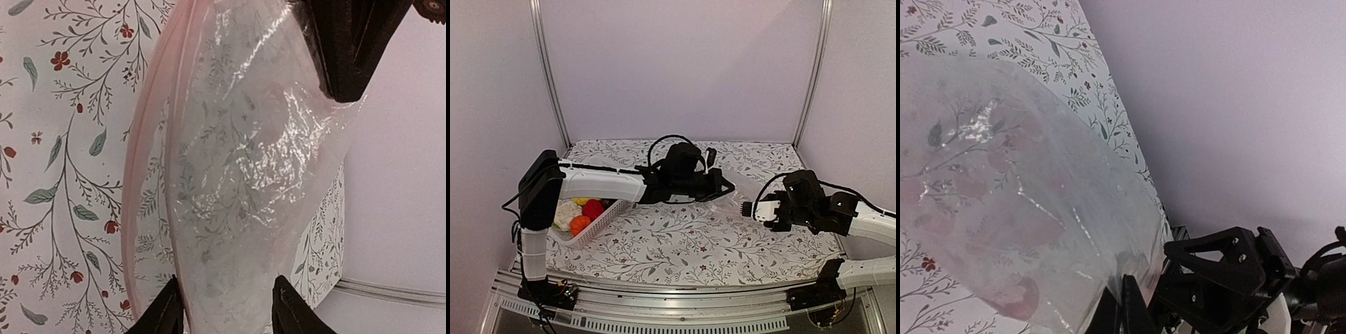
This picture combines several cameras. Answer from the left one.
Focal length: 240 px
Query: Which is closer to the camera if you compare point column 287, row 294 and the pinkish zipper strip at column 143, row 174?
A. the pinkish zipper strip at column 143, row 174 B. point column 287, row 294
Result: B
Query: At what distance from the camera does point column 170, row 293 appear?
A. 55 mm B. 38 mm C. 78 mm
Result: C
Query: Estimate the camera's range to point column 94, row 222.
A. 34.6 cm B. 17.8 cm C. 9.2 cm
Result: B
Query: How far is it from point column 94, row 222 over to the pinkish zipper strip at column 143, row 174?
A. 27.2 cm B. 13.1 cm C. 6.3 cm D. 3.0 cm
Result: C
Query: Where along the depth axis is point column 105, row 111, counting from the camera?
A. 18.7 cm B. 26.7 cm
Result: A
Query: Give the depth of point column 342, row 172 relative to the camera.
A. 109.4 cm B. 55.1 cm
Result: B
